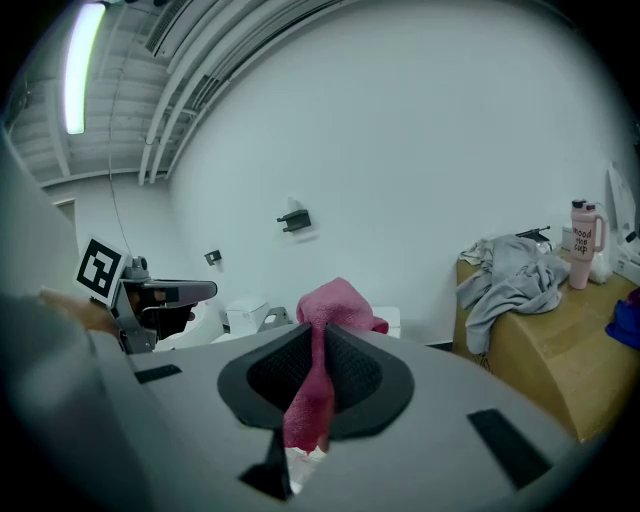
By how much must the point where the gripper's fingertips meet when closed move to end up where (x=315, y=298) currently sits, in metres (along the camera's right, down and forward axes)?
(0.002, -0.017, 0.012)

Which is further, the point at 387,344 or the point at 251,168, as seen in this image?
the point at 251,168

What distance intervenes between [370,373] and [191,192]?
7.094ft

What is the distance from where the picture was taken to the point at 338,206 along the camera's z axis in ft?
2.507

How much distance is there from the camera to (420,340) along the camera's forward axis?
76.0 centimetres

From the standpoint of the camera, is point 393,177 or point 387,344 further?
point 393,177

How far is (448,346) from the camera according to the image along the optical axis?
2.286 feet

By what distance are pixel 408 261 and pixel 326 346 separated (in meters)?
0.732

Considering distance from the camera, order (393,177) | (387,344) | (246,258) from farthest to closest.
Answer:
(246,258) > (393,177) > (387,344)

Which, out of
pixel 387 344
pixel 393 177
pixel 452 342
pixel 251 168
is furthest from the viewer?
pixel 251 168

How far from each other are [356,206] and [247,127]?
0.990m

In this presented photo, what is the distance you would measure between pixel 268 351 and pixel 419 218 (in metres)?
0.761

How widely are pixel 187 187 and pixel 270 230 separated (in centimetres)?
148.7

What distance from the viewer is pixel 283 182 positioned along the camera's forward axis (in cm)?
85.3

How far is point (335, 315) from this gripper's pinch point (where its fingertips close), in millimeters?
19

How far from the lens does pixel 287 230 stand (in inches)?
34.09

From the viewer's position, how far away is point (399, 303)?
766 mm

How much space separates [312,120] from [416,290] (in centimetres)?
107.8

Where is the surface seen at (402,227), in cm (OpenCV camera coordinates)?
(38.4, -12.5, 66.3)

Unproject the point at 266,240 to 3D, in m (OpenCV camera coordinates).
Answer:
(-0.391, -0.096, 1.038)

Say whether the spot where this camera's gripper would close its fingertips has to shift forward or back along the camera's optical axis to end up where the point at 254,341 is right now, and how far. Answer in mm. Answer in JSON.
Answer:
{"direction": "back", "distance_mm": 32}

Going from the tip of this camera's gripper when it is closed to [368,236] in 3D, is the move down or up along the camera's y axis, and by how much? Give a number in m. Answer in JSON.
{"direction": "up", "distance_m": 0.141}

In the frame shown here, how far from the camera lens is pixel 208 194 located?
1218 millimetres

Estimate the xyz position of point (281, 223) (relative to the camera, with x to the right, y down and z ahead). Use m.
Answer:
(-0.257, -0.195, 0.942)

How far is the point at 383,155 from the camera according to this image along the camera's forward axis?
0.602 meters

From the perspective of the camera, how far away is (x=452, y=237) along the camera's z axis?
0.572m

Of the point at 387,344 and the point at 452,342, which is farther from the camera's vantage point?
the point at 452,342
